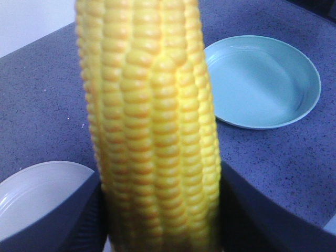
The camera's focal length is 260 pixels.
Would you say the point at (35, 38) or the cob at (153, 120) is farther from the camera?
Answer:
point at (35, 38)
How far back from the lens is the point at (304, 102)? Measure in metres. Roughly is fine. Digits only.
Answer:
0.39
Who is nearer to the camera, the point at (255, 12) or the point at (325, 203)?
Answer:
point at (325, 203)
